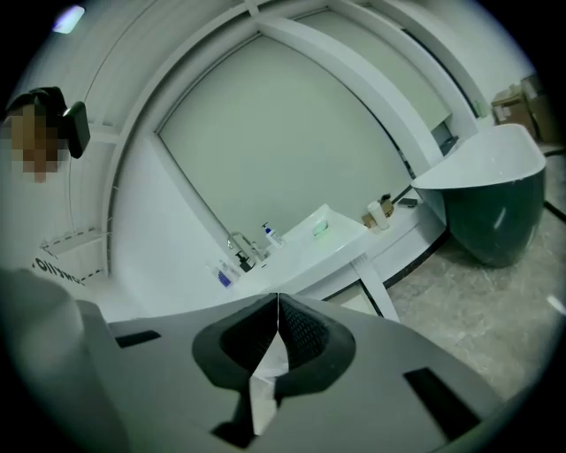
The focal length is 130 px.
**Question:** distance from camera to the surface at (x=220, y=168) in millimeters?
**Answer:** about 967mm

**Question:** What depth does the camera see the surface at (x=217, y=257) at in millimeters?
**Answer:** about 946mm

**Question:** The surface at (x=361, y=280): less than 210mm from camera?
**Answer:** no

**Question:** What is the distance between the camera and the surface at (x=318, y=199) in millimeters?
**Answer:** about 926mm

